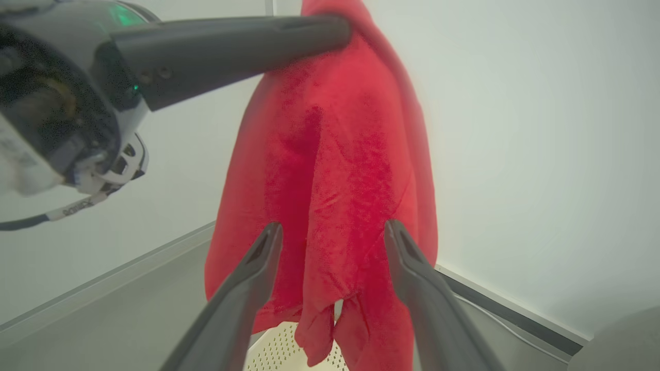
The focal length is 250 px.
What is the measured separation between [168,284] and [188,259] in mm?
93

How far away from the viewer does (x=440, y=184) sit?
0.61 m

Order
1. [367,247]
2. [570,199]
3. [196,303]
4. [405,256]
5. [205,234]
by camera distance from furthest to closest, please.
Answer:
[205,234], [196,303], [570,199], [367,247], [405,256]

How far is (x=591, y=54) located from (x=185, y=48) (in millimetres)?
564

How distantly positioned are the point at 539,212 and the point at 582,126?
177 mm

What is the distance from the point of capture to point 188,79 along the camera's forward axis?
0.335 feet

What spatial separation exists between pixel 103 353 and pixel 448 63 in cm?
92.8

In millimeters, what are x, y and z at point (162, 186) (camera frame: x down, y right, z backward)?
(-9, -439, -686)

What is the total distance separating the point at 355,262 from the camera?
0.12 metres

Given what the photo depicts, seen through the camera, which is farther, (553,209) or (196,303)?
(196,303)

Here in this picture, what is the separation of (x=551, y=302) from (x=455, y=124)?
443 millimetres

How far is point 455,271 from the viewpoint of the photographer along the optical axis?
67.8 centimetres

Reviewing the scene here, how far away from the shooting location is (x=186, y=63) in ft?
0.32

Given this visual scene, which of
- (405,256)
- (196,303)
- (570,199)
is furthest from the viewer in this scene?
(196,303)

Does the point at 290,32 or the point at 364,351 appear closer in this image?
the point at 290,32

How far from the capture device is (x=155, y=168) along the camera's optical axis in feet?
2.15

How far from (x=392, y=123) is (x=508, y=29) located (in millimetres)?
488

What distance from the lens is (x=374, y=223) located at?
0.398ft

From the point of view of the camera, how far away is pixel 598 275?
0.46 metres

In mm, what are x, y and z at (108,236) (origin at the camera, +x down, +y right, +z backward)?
(118, -549, -636)

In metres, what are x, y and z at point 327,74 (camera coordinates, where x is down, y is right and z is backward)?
(-0.051, 0.001, -0.113)

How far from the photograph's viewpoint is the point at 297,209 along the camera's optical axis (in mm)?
130
